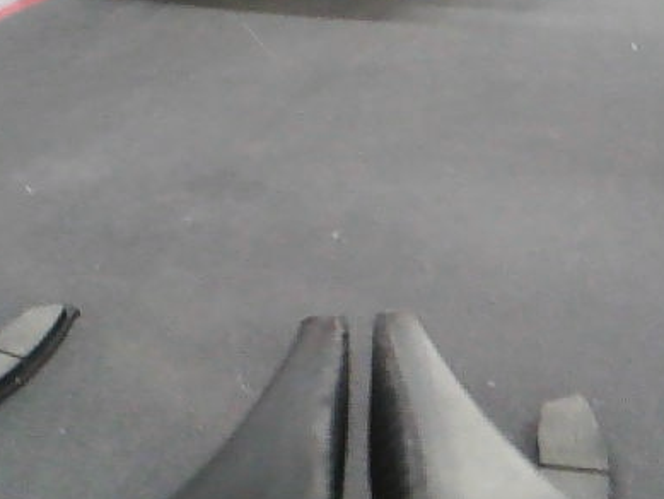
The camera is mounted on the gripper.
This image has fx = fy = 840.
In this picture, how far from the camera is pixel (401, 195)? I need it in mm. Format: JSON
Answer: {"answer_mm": 641}
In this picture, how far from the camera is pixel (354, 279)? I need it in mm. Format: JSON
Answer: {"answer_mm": 563}
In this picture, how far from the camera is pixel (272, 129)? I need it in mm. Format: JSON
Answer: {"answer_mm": 757}
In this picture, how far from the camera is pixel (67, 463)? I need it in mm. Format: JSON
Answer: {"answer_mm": 462}
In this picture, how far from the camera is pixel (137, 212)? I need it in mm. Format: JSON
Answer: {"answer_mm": 660}
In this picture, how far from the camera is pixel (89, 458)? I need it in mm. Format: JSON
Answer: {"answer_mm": 463}
